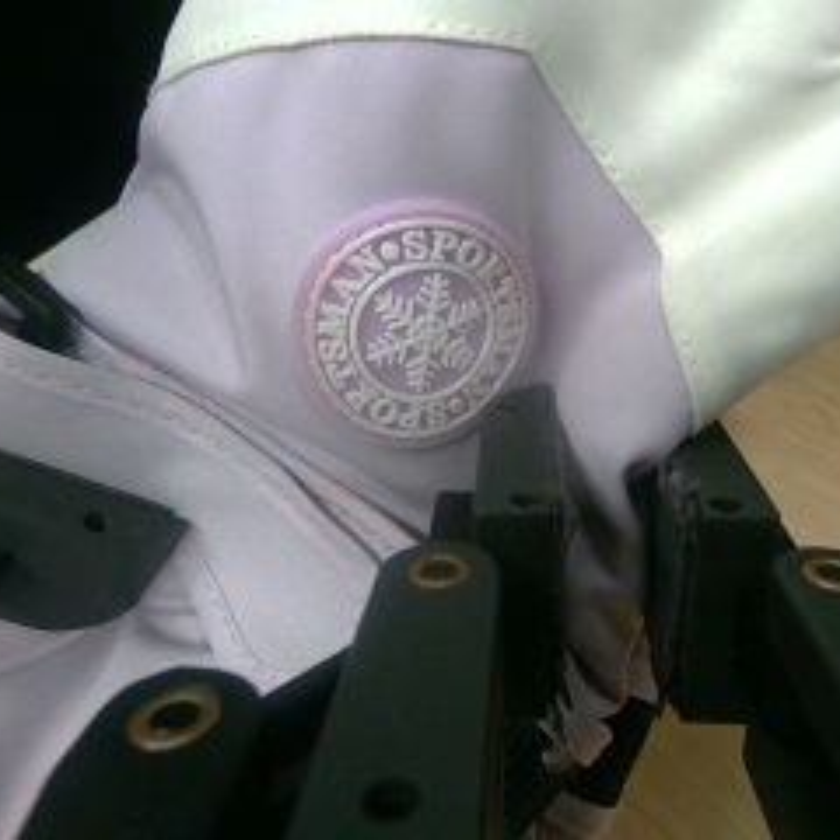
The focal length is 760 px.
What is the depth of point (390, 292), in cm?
8.7
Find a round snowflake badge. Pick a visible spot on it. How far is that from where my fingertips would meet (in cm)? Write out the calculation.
Where the fingertips would meet: at (577, 463), depth ≈ 11.2 cm
Round snowflake badge: at (418, 327), depth ≈ 8.9 cm
Ahead = object depth − fingertip depth = 8.9 − 11.2 = -2.3 cm
Right of the fingertips ≈ -2.0 cm
Down from the fingertips ≈ -1.7 cm
Total distance = √(ahead² + right² + down²) = √((-2.3)² + (-2.0)² + (-1.7)²) = 3.5 cm
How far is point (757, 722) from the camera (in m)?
0.079
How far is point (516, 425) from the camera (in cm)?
8.9
